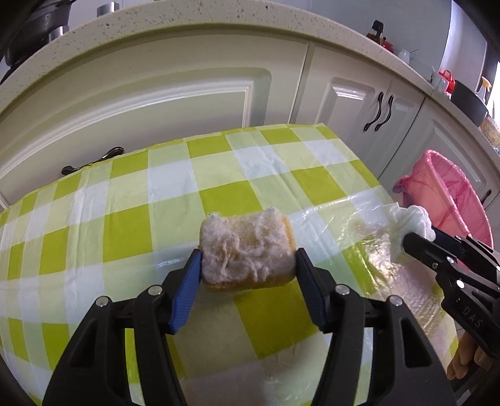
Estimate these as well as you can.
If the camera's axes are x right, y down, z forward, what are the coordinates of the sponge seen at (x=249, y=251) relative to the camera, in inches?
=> 0.0, 1.1, 4.6
